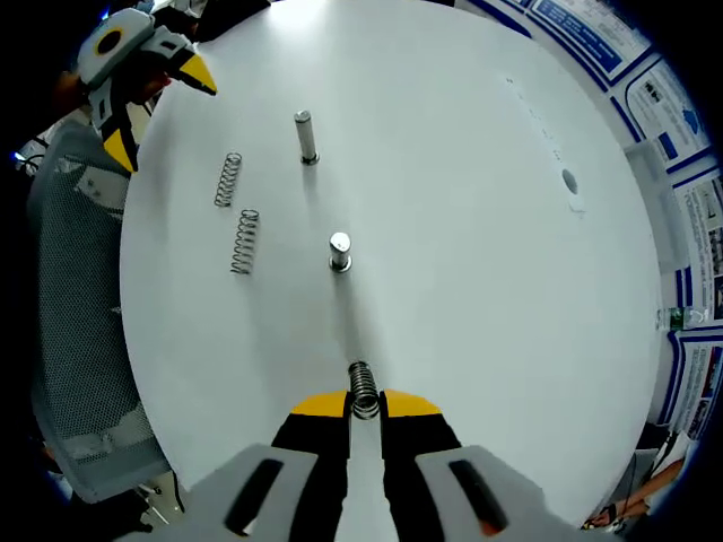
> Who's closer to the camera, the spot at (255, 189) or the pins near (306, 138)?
The pins near (306, 138), I think.
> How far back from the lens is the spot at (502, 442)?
The spot at (502, 442) sits about 17.7 cm away.
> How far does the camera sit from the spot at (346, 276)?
The camera is 18.1 cm from the spot at (346, 276).
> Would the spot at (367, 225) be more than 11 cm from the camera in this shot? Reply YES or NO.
YES
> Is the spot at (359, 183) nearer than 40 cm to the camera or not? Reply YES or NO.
YES
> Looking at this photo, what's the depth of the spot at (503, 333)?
Looks like 18.9 cm.
